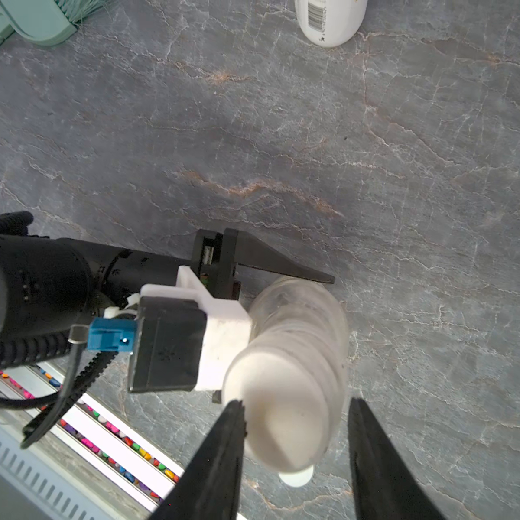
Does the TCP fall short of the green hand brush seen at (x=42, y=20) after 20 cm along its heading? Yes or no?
Yes

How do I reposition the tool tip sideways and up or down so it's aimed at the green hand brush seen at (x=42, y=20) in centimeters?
left by 27.1 / up by 15.5

